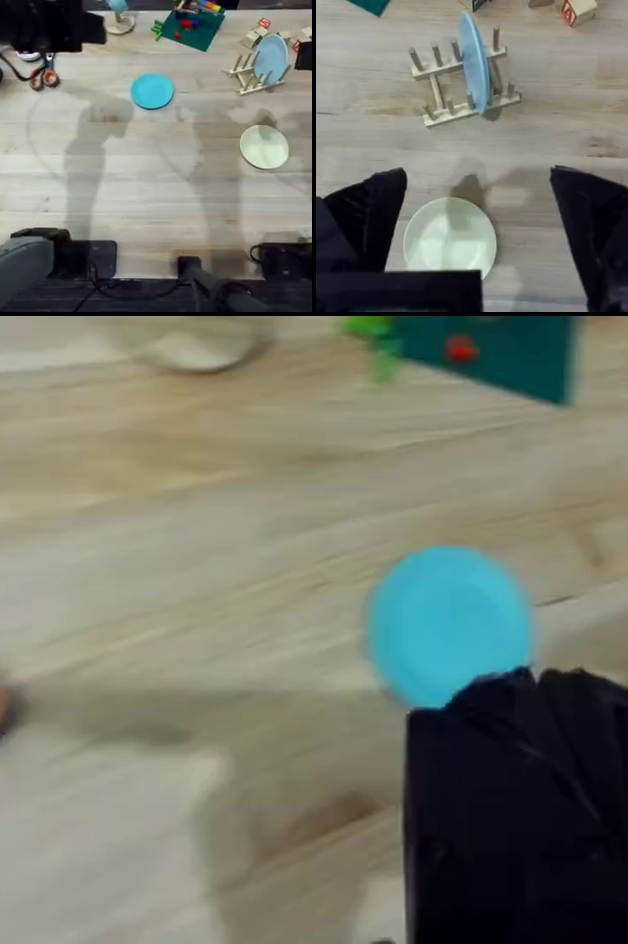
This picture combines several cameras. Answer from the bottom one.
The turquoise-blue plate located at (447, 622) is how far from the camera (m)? 0.419 metres.
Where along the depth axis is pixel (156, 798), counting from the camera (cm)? 36.8 centimetres.
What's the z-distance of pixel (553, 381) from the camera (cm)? 47.9 centimetres.
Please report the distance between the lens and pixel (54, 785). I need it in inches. 14.2 inches.
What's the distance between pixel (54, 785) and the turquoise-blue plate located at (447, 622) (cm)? 25.1 centimetres.
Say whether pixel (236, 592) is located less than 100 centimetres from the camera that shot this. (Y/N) Y.
